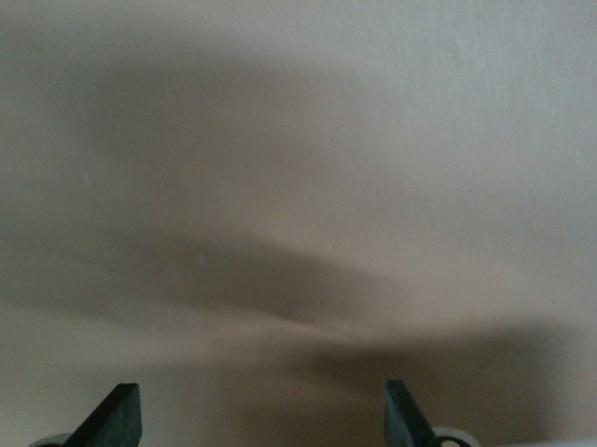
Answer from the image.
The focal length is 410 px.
the spot at pixel (333,20)/the spot at pixel (214,230) farther from lens:
the spot at pixel (214,230)
deeper of the spot at pixel (299,52) and the spot at pixel (220,270):
the spot at pixel (220,270)
nearer item, the spot at pixel (218,390) vs the spot at pixel (159,157):
the spot at pixel (159,157)
d(the spot at pixel (420,198), the spot at pixel (220,270)):
0.101 m
camera range to the spot at pixel (420,198):
0.188 m
